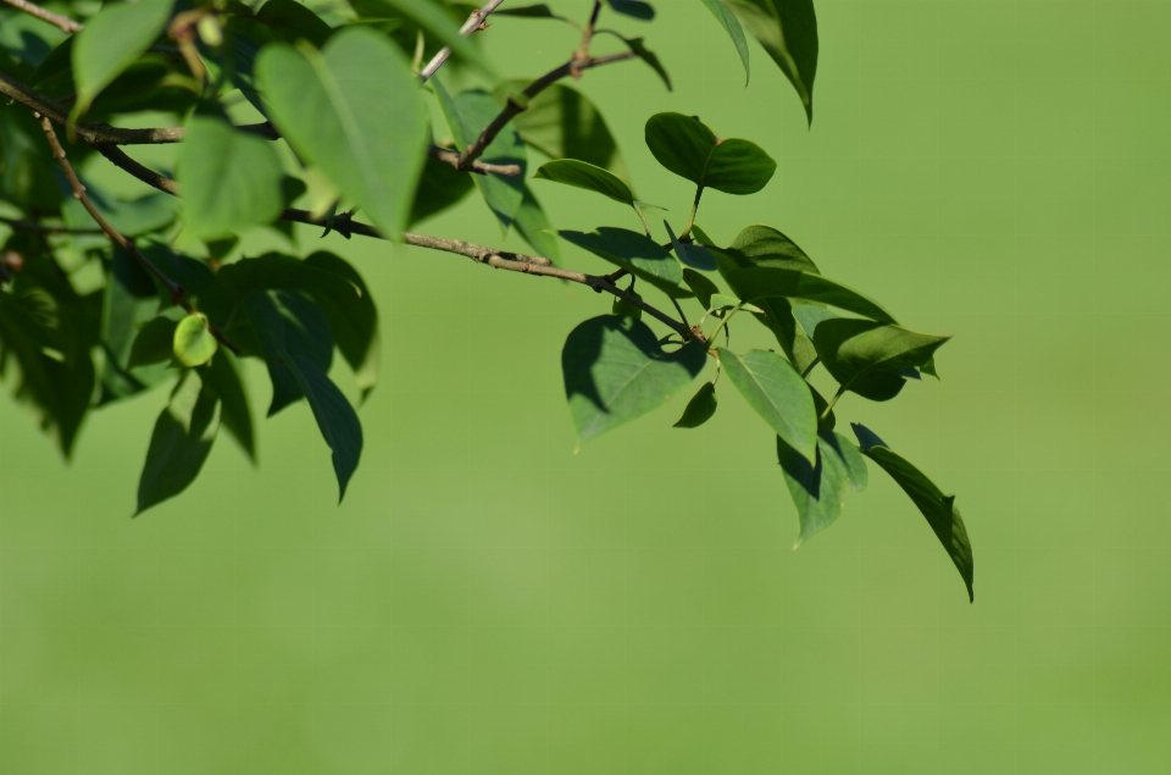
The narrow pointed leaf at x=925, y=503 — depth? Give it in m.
Looks like 0.489m.
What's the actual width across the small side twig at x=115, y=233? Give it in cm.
I'd say 0.4cm.
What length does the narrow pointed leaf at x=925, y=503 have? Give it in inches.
Roughly 2.5in.
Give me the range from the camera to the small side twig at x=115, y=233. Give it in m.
It's about 0.559m away.
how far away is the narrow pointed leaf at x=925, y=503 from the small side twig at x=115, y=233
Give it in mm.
Around 290mm.
